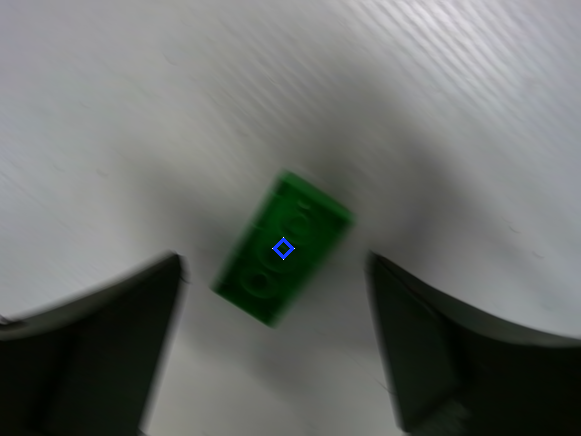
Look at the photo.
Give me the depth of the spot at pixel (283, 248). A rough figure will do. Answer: ~0.14 m
